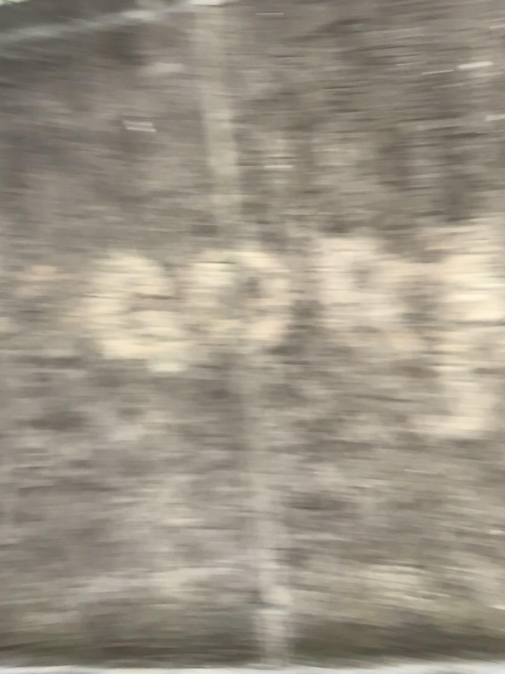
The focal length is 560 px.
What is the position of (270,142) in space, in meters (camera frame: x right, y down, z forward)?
(0.06, -0.67, 1.97)

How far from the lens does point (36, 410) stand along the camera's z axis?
80.4 inches

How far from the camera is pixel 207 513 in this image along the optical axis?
1998 millimetres

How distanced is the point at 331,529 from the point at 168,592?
2.05 feet

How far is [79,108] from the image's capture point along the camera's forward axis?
2006 millimetres

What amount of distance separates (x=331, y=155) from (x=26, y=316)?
1227mm

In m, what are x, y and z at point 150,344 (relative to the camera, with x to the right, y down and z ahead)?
(-0.37, 0.04, 2.00)

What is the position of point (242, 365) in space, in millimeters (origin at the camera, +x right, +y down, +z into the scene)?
(-41, 109, 1986)

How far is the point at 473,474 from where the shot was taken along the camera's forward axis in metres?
1.96

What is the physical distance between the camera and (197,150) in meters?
1.98

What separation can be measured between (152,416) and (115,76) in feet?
3.96

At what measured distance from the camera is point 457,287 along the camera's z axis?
1957mm

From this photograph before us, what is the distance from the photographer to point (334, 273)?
6.47 feet

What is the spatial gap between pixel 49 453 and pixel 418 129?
5.68ft

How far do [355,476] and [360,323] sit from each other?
0.53 meters

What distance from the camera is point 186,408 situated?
2.00m

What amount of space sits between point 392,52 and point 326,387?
118 cm

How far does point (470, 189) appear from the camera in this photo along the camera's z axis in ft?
6.41
